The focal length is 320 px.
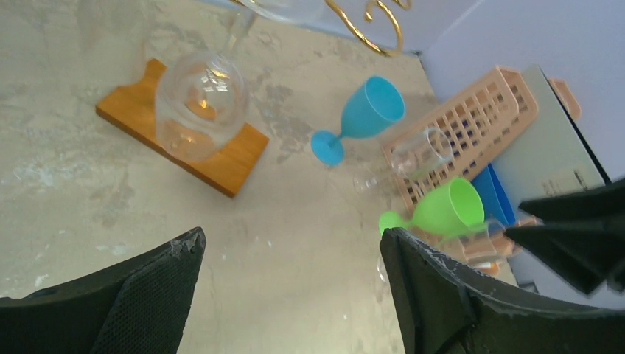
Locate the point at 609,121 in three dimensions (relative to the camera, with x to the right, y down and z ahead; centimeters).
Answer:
(60.9, -12.2, 65.1)

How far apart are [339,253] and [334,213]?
0.229 ft

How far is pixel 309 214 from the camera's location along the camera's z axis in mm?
532

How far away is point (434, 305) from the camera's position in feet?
0.32

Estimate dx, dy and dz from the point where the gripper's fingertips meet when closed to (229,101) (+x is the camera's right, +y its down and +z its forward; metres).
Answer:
(-0.058, -0.084, 0.090)

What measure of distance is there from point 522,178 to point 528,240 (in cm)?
31.4

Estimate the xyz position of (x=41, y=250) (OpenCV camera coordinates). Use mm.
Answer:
(-294, 75, 334)

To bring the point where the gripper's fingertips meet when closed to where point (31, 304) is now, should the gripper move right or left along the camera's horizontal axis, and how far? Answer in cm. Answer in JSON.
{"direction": "left", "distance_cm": 5.3}

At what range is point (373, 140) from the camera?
2.279 feet

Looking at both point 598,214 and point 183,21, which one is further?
point 183,21

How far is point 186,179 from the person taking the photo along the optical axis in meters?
0.44

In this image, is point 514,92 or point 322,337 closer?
point 322,337

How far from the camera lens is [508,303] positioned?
6.7 centimetres

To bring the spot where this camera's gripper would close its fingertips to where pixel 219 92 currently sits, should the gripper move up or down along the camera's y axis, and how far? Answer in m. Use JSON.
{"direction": "up", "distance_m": 0.089}

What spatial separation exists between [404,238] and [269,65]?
0.56m

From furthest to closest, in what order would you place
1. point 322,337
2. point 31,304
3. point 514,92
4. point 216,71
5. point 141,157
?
point 514,92
point 322,337
point 141,157
point 216,71
point 31,304

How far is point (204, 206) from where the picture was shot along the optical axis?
44.4 cm

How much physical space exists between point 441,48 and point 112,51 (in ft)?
2.89

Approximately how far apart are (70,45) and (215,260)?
1.175ft

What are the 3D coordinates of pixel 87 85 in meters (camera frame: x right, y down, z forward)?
(-0.310, -0.128, 0.423)

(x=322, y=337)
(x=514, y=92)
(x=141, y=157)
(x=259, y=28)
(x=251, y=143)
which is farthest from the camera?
(x=259, y=28)

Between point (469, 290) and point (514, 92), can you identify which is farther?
point (514, 92)

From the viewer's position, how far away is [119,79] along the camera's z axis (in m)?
0.45

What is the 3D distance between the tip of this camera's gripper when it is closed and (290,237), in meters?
0.35

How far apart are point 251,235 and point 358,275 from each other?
7.79 inches

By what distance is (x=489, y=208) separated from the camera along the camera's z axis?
1.941 feet

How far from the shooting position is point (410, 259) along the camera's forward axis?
0.12 meters
